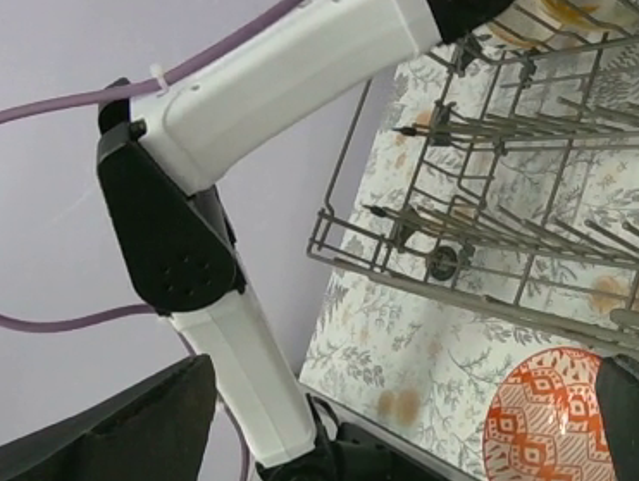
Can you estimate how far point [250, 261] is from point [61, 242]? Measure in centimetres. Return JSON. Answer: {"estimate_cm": 23.6}
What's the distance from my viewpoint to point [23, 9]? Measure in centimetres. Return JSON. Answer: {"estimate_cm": 81.4}
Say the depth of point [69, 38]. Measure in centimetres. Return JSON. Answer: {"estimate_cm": 83.6}
